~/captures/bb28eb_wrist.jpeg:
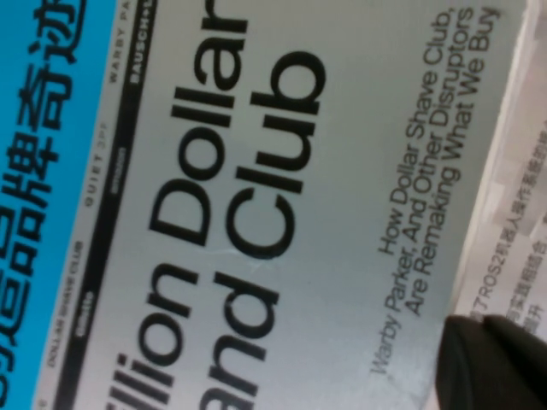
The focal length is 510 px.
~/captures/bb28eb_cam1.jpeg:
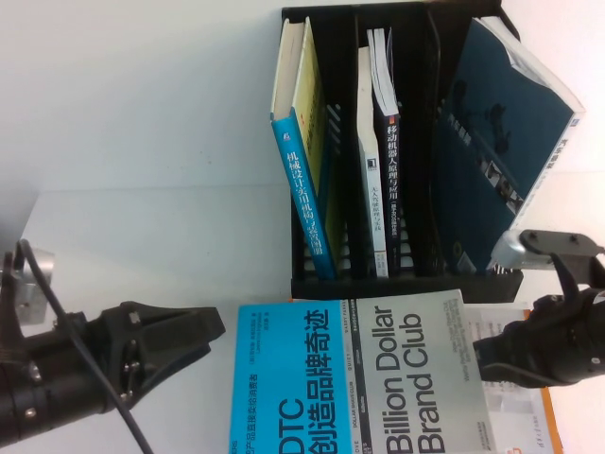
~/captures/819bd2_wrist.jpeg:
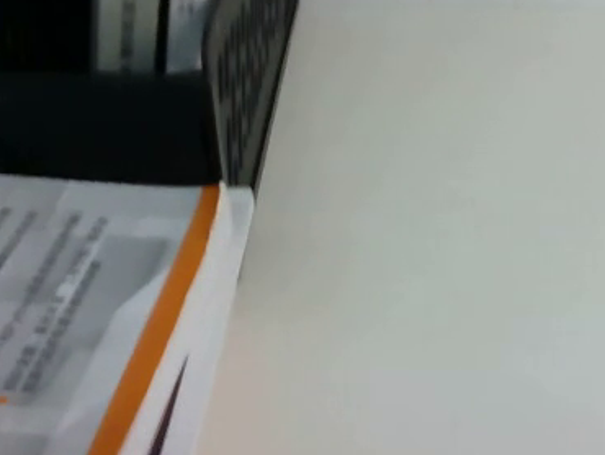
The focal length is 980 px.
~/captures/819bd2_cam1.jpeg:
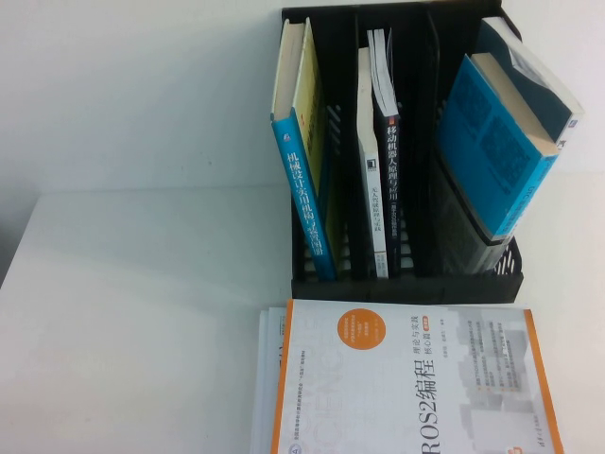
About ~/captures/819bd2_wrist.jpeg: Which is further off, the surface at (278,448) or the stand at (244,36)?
stand at (244,36)
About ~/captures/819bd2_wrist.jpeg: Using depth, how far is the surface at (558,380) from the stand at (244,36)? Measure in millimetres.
181
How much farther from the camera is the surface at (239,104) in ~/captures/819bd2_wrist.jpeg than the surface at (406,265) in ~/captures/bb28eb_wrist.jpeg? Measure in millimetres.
282
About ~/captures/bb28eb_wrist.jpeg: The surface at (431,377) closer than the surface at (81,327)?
yes
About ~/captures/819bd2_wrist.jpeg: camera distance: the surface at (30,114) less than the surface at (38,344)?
no
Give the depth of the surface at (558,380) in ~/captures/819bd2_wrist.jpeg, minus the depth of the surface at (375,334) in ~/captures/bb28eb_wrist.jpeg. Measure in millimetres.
216
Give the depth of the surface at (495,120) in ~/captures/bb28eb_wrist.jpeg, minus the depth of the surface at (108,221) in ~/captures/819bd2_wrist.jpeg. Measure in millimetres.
-209
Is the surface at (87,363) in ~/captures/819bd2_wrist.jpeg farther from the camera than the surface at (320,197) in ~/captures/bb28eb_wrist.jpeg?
yes
